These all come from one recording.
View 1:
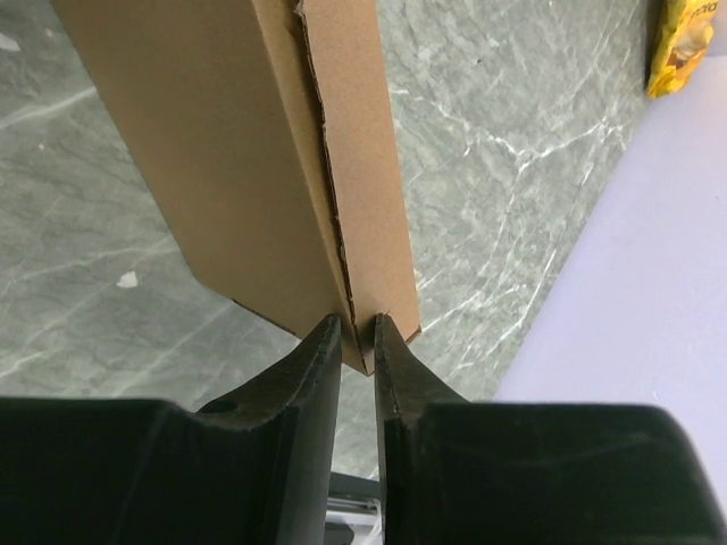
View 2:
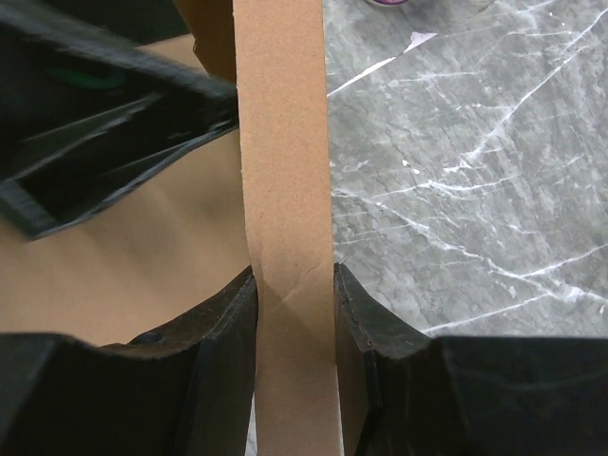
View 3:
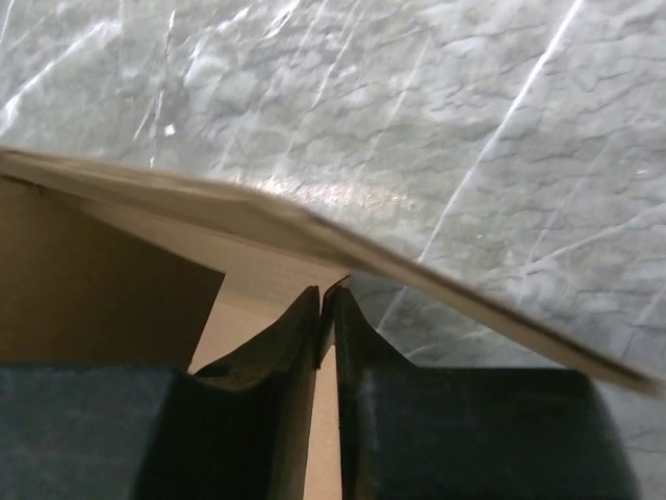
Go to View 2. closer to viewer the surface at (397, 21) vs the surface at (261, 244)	The surface at (261, 244)
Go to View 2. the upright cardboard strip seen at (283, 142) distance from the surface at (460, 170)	20 cm
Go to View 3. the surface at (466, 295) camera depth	16 cm
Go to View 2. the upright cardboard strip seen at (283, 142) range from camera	12 cm
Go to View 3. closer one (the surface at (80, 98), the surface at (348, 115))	The surface at (348, 115)
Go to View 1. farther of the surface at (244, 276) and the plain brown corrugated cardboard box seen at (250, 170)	The surface at (244, 276)
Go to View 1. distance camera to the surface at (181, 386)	26 cm
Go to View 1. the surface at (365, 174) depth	12 cm
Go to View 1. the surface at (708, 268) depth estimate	49 cm
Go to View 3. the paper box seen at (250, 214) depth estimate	19 cm
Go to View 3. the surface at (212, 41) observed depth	20 cm
